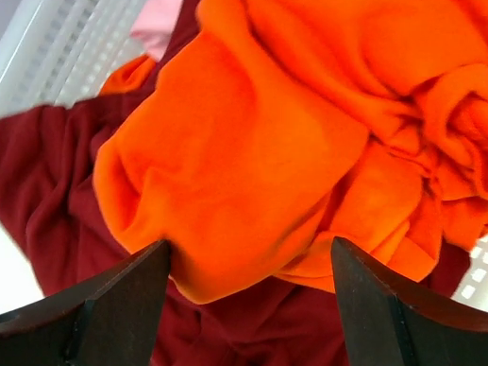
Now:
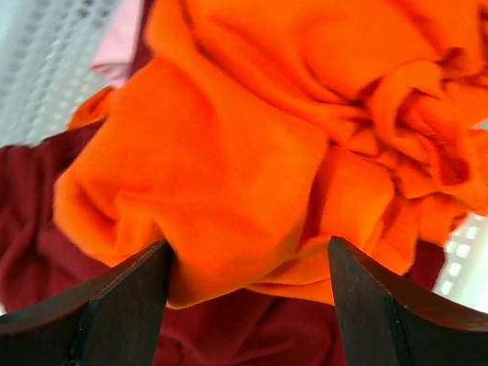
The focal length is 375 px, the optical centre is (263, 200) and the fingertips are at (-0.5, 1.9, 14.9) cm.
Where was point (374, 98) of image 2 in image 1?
[428, 97]
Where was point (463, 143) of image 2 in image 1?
out of view
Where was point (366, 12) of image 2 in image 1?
[432, 9]
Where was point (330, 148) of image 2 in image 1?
[368, 143]
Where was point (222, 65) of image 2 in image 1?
[269, 48]
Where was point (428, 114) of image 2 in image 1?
[479, 119]
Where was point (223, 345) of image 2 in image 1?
[244, 322]
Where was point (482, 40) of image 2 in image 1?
out of view
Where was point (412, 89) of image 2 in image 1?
[470, 92]
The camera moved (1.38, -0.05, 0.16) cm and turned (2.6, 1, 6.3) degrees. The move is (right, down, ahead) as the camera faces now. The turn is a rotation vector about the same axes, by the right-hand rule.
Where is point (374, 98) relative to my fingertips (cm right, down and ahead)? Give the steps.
Same point in image 1: (428, 97)
Lens distortion: small
Corrected for the turn = (428, 97) rotated by (-2.6, -1, -6.3) degrees = (407, 99)
Disparity in x = 407 - 374 = 33 px
Pixels from centre = 407 - 263 = 144 px
Depth = (focal length * move right - pixels from centre * move ahead) / disparity = (375 * 1.38 - 144 * 0.16) / 33 = (517.5 - 23.04) / 33 = 494.46 / 33 = 15.0 cm
Right of the camera = (x - centre x) * depth / focal length = (374 - 263) * 15.0 / 375 = 4.4 cm
Down from the camera = (y - centre y) * depth / focal length = (98 - 200) * 15.0 / 375 = -4.1 cm
Offset = (right, down, depth) - fingertips = (4.4, -4.1, 15.0) - (-0.5, 1.9, 14.9) = (4.9, -6.0, 0.1) cm
Between the fingers? no
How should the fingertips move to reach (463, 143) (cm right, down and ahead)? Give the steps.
Same point in image 1: out of view, so can't triangulate
Depth by eye ~ 14.6 cm
Right of the camera = (x - centre x) * depth / focal length = (463 - 263) * 14.6 / 375 = 7.8 cm
Down from the camera = (y - centre y) * depth / focal length = (143 - 200) * 14.6 / 375 = -2.2 cm
Offset = (right, down, depth) - fingertips = (7.8, -2.2, 14.6) - (-0.5, 1.9, 14.9) = (8.3, -4.1, -0.3) cm
Between the fingers? no
